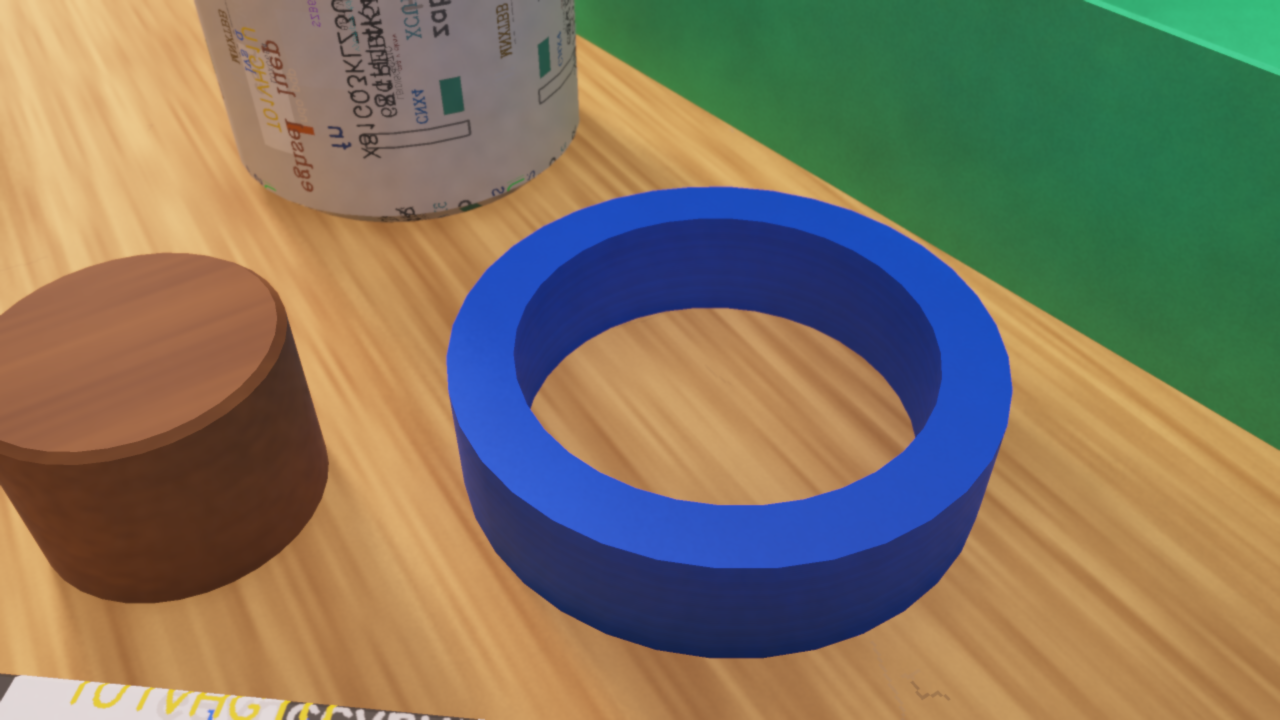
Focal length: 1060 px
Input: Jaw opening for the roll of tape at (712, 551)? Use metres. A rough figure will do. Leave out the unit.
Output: 0.09
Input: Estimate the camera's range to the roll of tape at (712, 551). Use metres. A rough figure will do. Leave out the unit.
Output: 0.16
